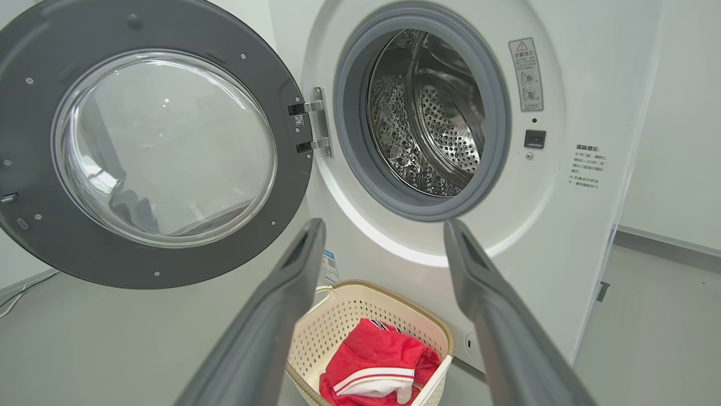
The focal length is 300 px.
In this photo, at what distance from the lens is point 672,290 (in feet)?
2.210

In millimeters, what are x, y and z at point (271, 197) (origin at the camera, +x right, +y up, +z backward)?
(-160, 10, -548)

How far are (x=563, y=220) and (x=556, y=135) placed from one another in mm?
95

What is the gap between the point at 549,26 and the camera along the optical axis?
28.5 cm

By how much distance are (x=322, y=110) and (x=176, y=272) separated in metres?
0.372

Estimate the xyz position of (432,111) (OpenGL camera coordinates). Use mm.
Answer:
(134, 173, -581)

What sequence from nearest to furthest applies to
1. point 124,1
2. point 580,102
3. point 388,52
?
point 580,102
point 124,1
point 388,52

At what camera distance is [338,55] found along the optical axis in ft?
1.684

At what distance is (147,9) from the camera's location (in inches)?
15.74

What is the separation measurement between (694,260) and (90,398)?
1.489 meters

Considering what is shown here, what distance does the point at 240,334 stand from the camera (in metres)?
0.067

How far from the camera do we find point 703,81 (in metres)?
0.597

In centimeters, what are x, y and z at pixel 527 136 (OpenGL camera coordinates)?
(19.0, 7.7, -34.6)

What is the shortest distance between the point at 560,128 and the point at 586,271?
166 millimetres

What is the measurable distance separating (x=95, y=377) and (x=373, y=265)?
2.124 ft

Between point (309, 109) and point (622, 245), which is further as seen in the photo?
point (622, 245)

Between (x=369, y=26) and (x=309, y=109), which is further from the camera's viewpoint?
(x=309, y=109)

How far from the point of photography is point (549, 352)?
0.063m

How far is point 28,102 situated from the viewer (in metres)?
0.350

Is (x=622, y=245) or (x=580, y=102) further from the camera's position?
(x=622, y=245)

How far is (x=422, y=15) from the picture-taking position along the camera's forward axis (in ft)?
1.271

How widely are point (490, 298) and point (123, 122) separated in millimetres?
489

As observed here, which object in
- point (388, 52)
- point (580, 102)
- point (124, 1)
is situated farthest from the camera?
point (388, 52)
